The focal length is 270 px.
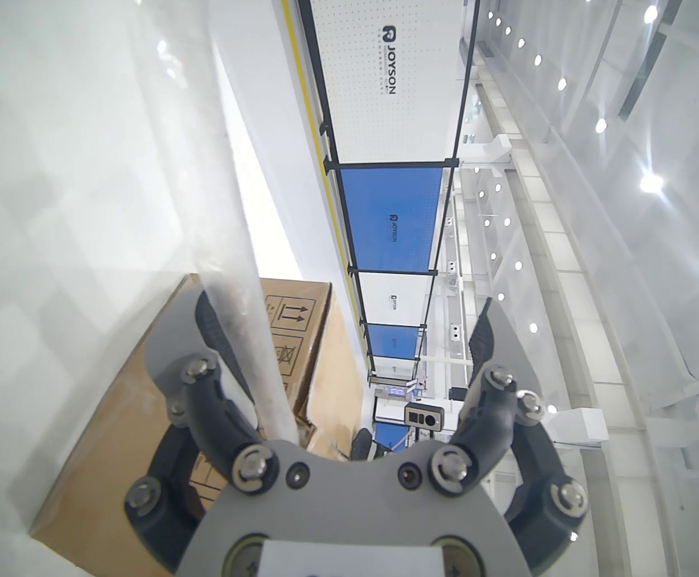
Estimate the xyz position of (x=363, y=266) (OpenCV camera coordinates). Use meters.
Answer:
(0.185, -0.284, 3.423)

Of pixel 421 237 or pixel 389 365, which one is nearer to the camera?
pixel 421 237

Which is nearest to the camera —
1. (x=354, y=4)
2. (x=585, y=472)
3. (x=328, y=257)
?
(x=354, y=4)

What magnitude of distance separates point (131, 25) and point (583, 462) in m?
9.147

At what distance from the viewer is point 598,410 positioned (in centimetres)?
544.7

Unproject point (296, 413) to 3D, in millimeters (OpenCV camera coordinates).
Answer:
(-38, 90, 191)

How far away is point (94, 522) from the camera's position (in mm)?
152

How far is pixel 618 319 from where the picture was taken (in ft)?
20.037

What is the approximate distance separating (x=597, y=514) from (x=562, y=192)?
828.9cm

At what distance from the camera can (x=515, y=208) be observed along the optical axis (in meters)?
8.536

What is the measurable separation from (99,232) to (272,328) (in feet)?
0.504

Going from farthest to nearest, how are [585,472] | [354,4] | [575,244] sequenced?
[575,244] > [585,472] > [354,4]

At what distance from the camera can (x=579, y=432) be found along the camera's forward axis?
545.1 cm

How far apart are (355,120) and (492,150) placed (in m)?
7.798

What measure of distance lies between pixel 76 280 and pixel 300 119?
6.742ft

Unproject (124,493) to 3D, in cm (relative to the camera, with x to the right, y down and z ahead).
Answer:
(-14.6, 13.2, 16.2)

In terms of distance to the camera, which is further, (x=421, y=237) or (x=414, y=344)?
(x=414, y=344)

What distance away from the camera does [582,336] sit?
634.4 centimetres

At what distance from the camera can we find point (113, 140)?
203mm

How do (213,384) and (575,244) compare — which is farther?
(575,244)

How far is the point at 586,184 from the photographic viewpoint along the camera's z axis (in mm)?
6756

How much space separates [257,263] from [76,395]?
266 mm

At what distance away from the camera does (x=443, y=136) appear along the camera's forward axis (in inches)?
80.56
